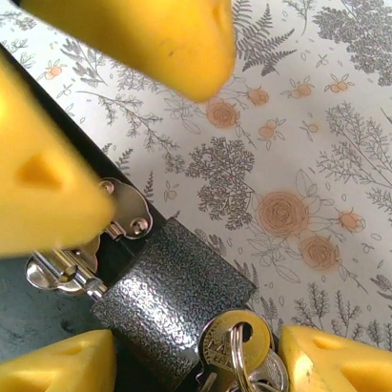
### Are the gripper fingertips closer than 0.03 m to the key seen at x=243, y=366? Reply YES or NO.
YES.

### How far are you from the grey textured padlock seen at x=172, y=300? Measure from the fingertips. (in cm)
1.4 cm.

